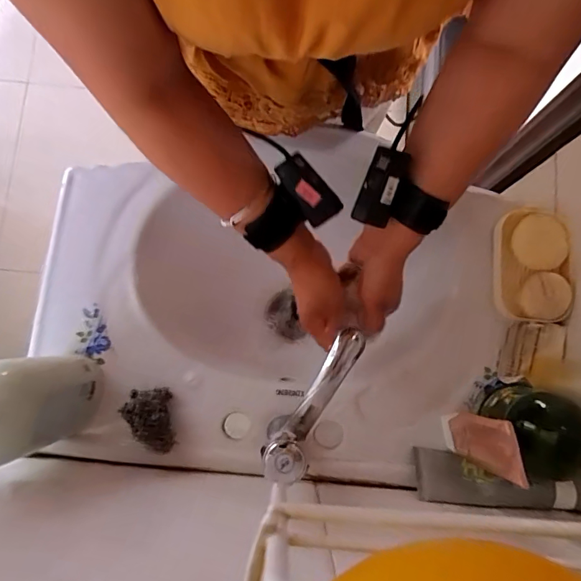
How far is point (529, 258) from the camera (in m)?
0.486
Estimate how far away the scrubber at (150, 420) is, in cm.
47.0
